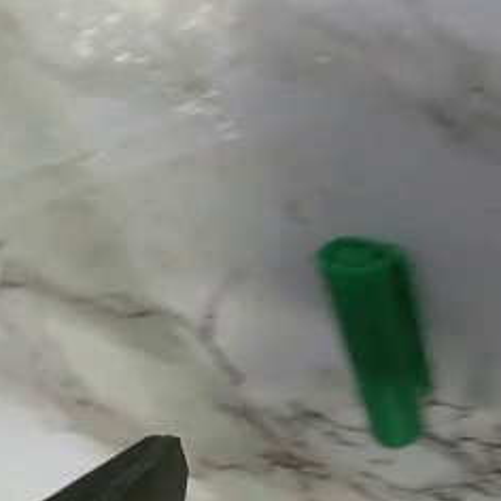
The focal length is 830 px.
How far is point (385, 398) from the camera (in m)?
0.15
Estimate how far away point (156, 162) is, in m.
0.14
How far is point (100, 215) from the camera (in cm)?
14.6
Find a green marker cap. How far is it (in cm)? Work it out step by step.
Position in the image: (368, 277)
Edge pixels: (346, 350), (418, 326)
Apparent span = √((418 - 346)² + (350 - 326)²) = 76 px
Physical span ≈ 1.3 cm
Depth = focal length × physical span / apparent span = 830 × 1.3 / 76 = 14.2 cm
